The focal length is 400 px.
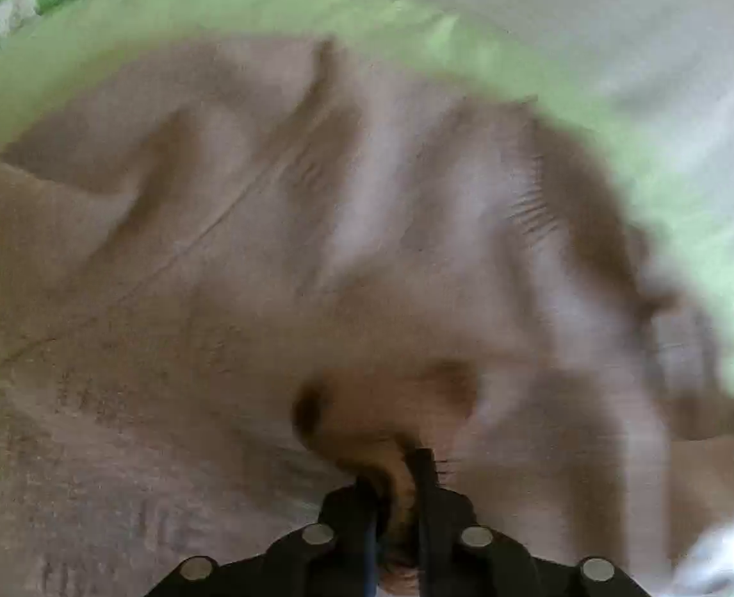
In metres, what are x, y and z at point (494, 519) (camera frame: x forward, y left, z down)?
(0.136, -0.051, 0.089)

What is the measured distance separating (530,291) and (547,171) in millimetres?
76

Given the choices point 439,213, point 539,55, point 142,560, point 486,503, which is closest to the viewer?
point 142,560

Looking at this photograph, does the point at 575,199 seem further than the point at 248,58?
Yes

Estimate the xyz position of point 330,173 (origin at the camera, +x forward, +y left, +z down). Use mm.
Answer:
(156, 15, -51)

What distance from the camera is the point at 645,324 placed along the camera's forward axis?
0.191 metres

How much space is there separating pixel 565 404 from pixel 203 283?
16.7 centimetres

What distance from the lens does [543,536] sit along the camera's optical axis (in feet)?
0.454

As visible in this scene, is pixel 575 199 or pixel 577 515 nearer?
pixel 577 515

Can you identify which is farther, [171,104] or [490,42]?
[490,42]

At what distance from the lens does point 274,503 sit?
0.116 metres

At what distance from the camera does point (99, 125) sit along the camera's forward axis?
135mm

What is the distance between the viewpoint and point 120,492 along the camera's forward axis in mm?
97

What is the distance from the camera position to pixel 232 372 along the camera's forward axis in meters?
0.129

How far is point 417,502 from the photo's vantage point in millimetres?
91

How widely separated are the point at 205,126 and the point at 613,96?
275 millimetres

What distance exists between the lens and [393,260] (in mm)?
165

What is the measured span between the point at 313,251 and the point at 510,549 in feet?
0.396

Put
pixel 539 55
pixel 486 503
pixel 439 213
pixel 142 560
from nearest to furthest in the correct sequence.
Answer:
pixel 142 560 < pixel 486 503 < pixel 439 213 < pixel 539 55

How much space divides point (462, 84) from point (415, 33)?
0.166ft

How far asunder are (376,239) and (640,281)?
15.7cm

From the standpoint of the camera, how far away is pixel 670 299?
0.201 metres

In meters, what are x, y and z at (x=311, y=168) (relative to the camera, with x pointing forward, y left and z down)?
(0.155, 0.023, -0.053)
